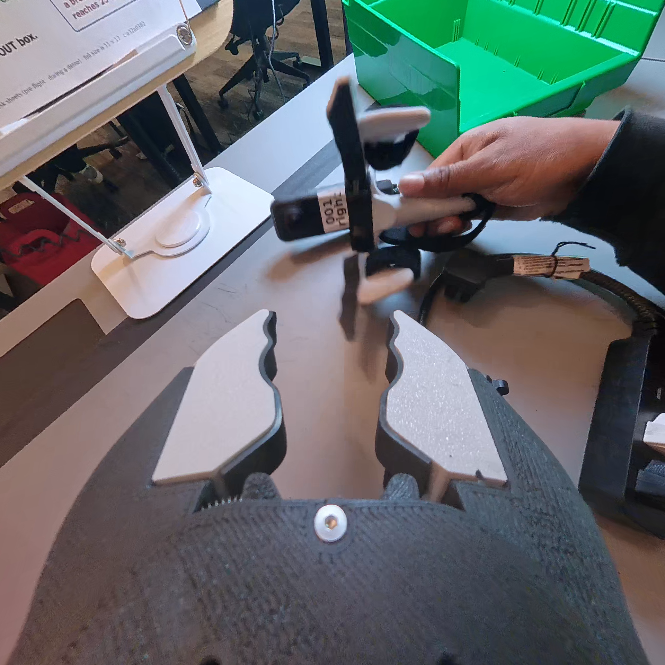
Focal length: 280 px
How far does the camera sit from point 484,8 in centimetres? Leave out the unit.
40.2
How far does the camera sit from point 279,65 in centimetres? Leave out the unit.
180.9
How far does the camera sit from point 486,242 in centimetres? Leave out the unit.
27.8
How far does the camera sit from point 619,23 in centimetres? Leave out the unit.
28.4
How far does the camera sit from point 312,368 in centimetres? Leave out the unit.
25.4
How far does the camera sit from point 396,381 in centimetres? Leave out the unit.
8.7
